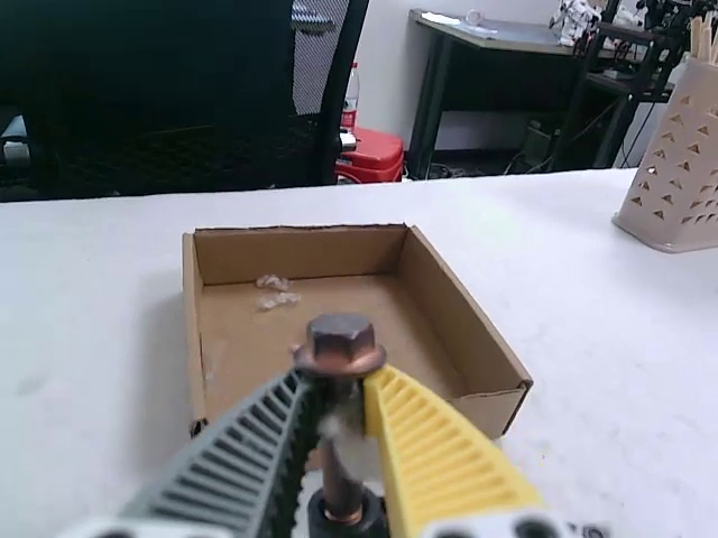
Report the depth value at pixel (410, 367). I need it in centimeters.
30.7 cm
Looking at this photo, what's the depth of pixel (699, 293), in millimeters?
422 mm
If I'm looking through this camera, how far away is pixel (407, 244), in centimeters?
36.7 cm
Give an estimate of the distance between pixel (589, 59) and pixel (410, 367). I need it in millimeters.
1846 mm
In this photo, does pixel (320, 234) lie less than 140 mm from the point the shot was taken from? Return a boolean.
False
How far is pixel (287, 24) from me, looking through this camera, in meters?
0.705 m
